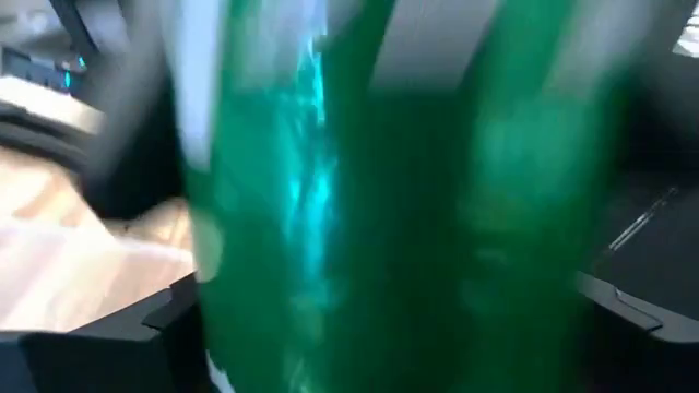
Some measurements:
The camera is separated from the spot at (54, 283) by 34.2 cm.
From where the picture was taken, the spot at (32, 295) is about 32.5 cm away.
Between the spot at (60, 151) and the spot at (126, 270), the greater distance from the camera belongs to the spot at (60, 151).
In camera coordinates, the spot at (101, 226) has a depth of 42.1 cm.
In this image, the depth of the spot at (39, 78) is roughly 126.9 cm.
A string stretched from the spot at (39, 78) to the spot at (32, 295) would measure 136.7 cm.
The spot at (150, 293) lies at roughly 38.0 cm from the camera.
